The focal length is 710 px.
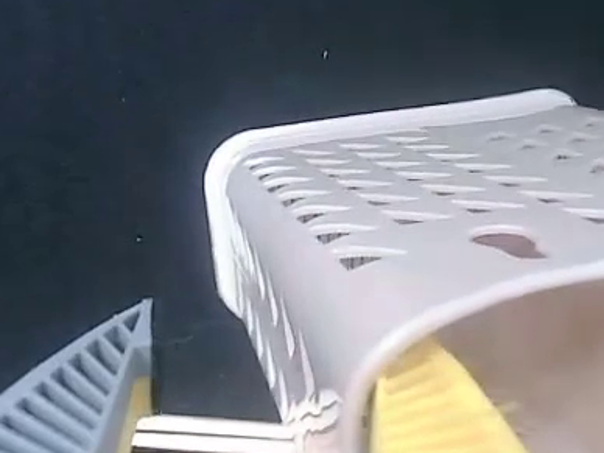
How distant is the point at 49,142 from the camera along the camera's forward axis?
0.263 metres

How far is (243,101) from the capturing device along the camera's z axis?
10.72 inches

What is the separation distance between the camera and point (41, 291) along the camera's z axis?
0.262 m

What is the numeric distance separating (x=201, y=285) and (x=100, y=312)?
40 millimetres

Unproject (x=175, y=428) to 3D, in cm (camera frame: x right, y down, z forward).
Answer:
(-4.9, 7.7, 26.9)

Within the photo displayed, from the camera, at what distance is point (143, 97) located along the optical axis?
10.54 inches

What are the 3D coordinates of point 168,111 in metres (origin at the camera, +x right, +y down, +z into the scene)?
(-0.051, -0.044, 0.269)

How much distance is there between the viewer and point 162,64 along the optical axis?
0.269 metres

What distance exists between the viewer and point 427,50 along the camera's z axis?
28.1 cm

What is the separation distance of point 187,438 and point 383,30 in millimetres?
175

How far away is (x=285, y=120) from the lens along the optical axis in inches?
10.80

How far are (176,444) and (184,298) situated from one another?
5.5 centimetres

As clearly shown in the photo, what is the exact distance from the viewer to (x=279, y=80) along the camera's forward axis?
27.4 centimetres
